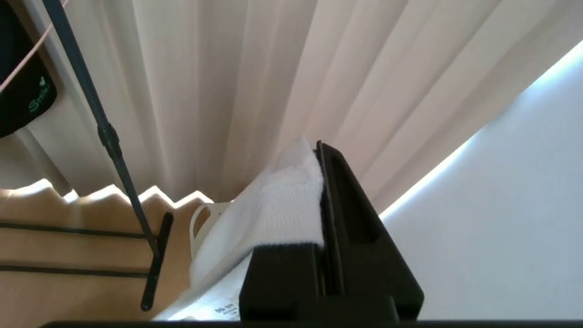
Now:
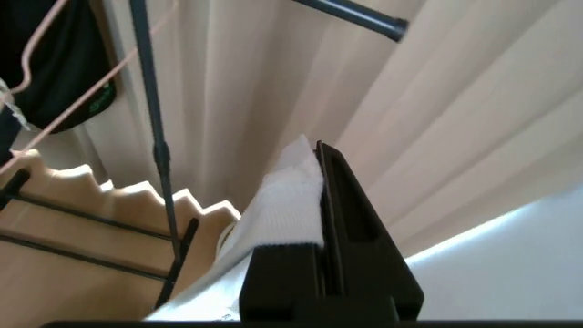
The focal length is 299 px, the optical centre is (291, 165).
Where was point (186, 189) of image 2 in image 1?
[154, 187]
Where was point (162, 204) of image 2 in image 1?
[130, 204]
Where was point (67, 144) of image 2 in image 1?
[16, 158]
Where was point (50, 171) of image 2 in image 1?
[5, 192]
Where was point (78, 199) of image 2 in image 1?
[43, 215]
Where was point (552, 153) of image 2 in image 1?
[478, 83]
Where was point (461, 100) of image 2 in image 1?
[388, 44]
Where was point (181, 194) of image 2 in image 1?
[150, 192]
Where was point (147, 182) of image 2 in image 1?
[113, 186]
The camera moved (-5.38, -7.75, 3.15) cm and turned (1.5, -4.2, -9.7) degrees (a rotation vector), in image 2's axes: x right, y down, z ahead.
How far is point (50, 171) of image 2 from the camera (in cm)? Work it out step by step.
Match in image 1: (5, 192)
Lens distortion: small
Corrected for the turn = (5, 192) rotated by (-1.5, 4.2, 9.7) degrees = (43, 154)
Parallax in y = 154 − 171 = -17 px
Pixels from centre = 154 − 165 = -11 px
Depth = (focal length × move down − pixels from centre × move ahead) / parallax = (299 × (-7.75) − (-11) × 3.15) / (-17) = (-2317.25 − (-34.65)) / (-17) = -2282.6 / (-17) = 134.3 cm
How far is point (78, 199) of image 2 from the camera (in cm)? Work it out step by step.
Match in image 1: (43, 215)
Lens distortion: small
Corrected for the turn = (43, 215) rotated by (-1.5, 4.2, 9.7) degrees = (72, 181)
Parallax in y = 181 − 199 = -18 px
Pixels from centre = 181 − 165 = 16 px
Depth = (focal length × move down − pixels from centre × move ahead) / parallax = (299 × (-7.75) − 16 × 3.15) / (-18) = (-2317.25 − 50.4) / (-18) = -2367.65 / (-18) = 131.5 cm
